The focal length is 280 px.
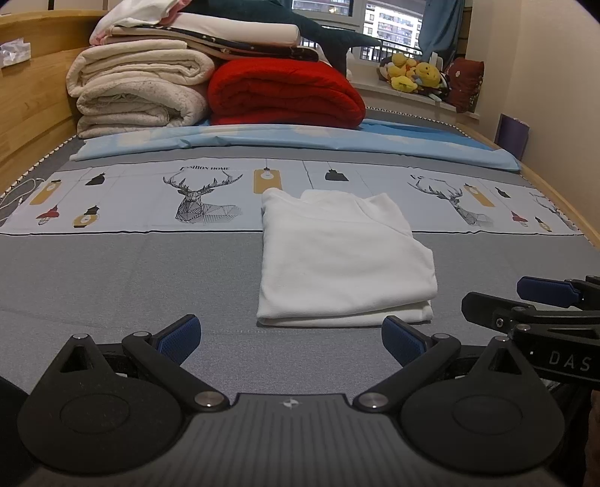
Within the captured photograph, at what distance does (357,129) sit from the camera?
1.026 metres

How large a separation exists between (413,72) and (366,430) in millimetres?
1851

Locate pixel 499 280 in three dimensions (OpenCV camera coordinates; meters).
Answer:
(0.381, 0.056, 0.412)

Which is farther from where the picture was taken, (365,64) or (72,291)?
(365,64)

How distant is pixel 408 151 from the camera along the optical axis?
85.1 cm

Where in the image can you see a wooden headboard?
[34, 97]

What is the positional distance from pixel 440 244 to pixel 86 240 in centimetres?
66.8

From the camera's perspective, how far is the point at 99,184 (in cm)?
56.3

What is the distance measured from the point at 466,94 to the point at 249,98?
136.3cm

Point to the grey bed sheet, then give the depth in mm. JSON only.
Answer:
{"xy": [113, 277], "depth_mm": 355}

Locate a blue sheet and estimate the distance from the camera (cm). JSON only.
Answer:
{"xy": [300, 139], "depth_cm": 81.8}

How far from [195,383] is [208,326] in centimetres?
26.9

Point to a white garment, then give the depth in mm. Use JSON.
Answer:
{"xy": [343, 259], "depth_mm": 364}

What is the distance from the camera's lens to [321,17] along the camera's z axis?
1671 mm

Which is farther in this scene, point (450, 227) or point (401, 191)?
point (401, 191)

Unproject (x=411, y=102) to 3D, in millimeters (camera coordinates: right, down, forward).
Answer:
(687, -864, 1359)

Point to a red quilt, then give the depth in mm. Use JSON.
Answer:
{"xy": [285, 94], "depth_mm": 850}

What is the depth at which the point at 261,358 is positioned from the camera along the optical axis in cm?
29.1

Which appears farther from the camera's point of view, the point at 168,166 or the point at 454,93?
the point at 454,93

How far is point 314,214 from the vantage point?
0.417m

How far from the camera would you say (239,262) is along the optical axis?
0.407 meters

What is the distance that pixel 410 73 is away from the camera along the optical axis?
133.6cm
